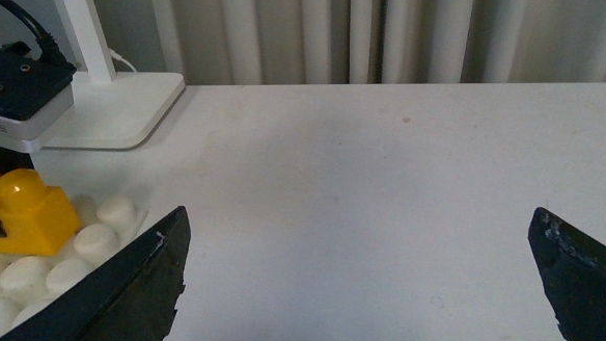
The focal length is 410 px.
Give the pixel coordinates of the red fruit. not in frame
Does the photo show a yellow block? yes
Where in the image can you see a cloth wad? not visible
